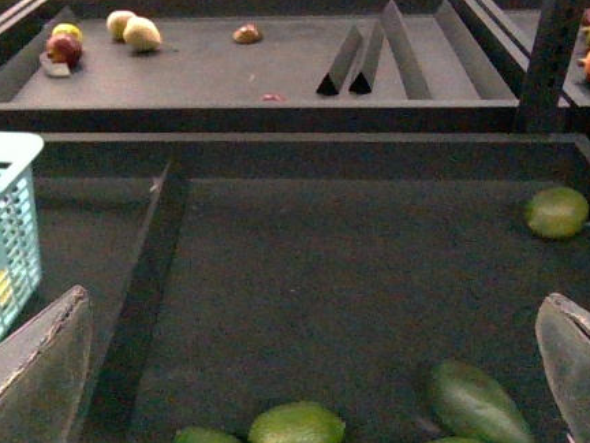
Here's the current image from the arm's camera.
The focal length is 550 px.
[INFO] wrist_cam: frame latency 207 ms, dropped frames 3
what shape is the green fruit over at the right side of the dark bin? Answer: Rounded, slightly oval
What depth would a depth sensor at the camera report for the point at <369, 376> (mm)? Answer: 577
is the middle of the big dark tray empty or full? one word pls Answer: Empty
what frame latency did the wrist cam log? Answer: The logged frame latency was 207 ms.
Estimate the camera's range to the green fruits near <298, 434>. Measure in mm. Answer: 478
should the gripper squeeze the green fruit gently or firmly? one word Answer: Gently
